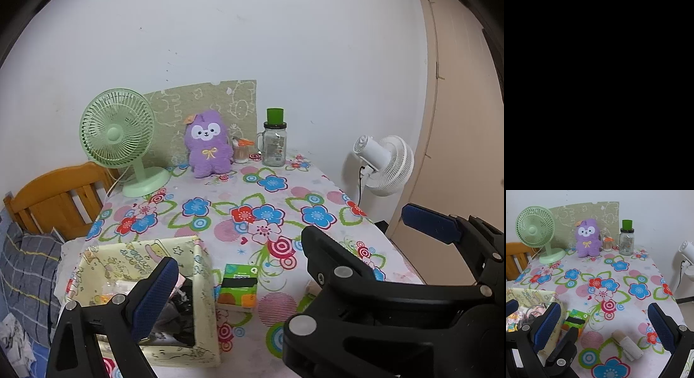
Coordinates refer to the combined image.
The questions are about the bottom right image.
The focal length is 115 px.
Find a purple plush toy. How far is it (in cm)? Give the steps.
Position in the image: (588, 241)
Edge pixels: (575, 238), (598, 237)
Size in pixels = √((598 - 575)² + (238 - 237)²) = 23 px
Actual size ≈ 12.9 cm
Depth = focal length · actual size / size in pixels = 115 · 12.9 / 23 = 64.5 cm
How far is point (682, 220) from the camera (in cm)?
60.5
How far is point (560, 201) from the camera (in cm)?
56.4
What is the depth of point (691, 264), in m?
0.607
